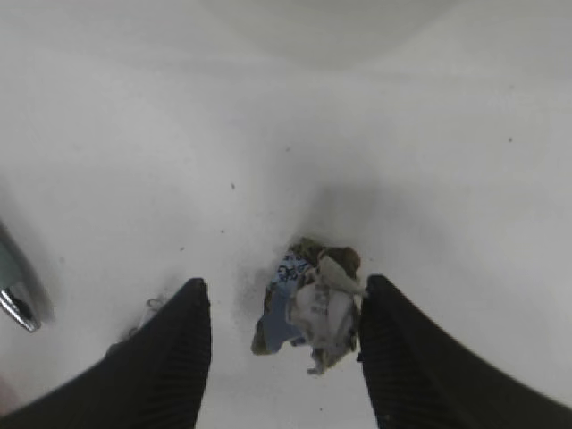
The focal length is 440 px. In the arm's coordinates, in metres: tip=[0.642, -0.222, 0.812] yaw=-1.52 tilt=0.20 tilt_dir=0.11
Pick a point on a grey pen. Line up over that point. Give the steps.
Grey pen: pixel (16, 303)
Spot straight below the gripper: (283, 289)
Gap right in the picture ≈ -0.085 m
Gap up in the picture ≈ -0.012 m
Picture right, in the arm's axes = (cos(yaw), sin(yaw)) = (cos(-1.52), sin(-1.52)) = (0.051, -0.999)
Picture up, in the arm's axes = (-sin(yaw), cos(yaw)) = (0.999, 0.051)
Move = gap right · picture right + gap up · picture up = -0.085 · (0.051, -0.999) + (-0.012) · (0.999, 0.051) = (-0.016, 0.084) m
Target = tip + move = (0.642, -0.222) + (-0.016, 0.084) = (0.626, -0.138) m
Distance to move = √((-0.016)² + 0.084²) = 0.086 m
Lined up before moving (within 0.02 m)? 0.086 ≥ 0.02, so no
